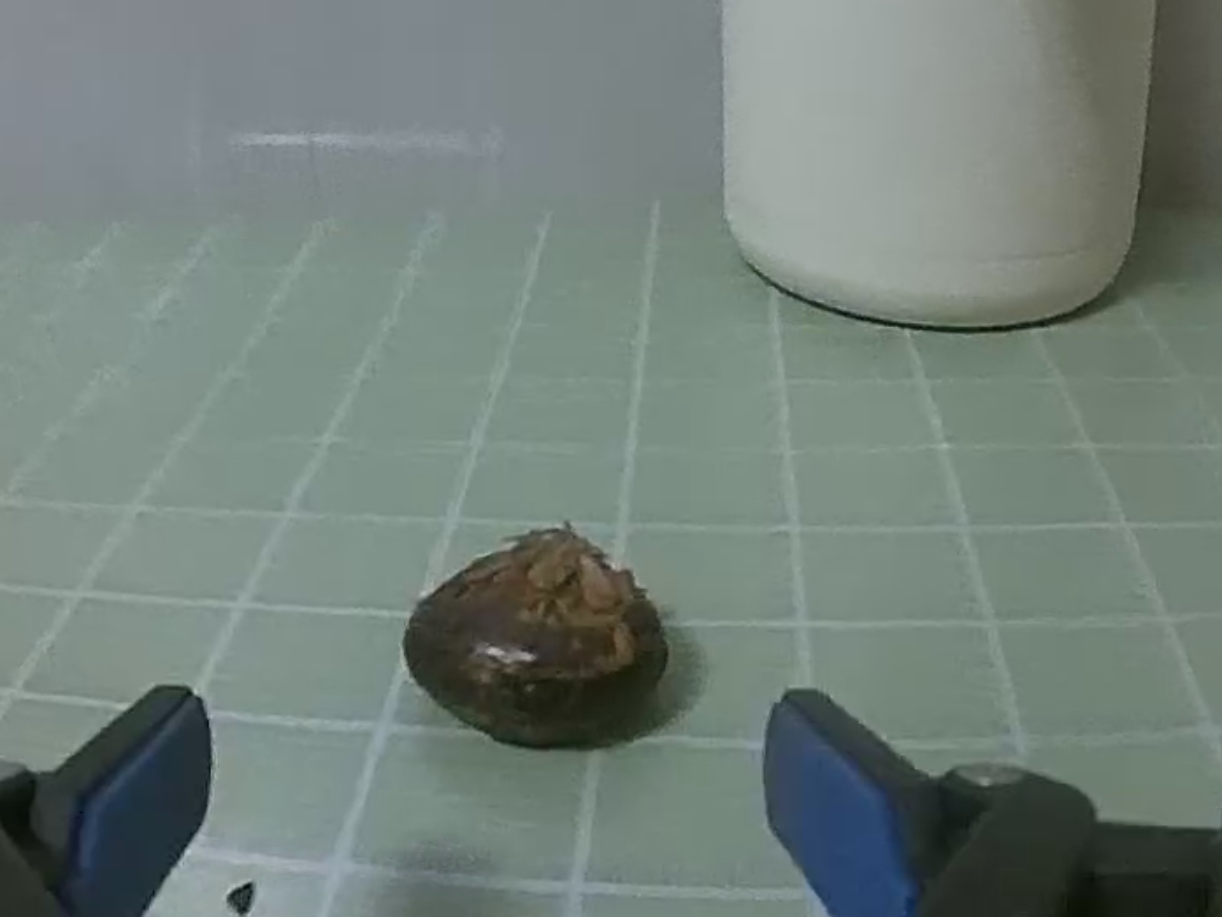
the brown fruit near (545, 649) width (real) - 3.9 centimeters
